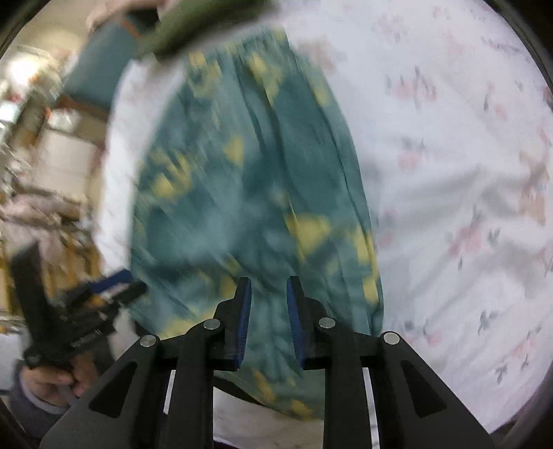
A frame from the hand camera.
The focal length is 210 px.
For this image, determine the depth of point (414, 175). A rough figure will do. Tell me briefly.

Depth: 5 in.

Which has the larger distance to the camera, point (274, 237) or point (343, 221)? Answer in a sentence.

Point (274, 237) is farther.

How much distance separates the camera from point (250, 79)? A rough figure will do. Answer in a sentence.

I'd estimate 8 in.

Give an estimate of the distance between point (274, 237) and point (232, 172). A rough figure will do. Answer in a sentence.

My estimate is 3 in.

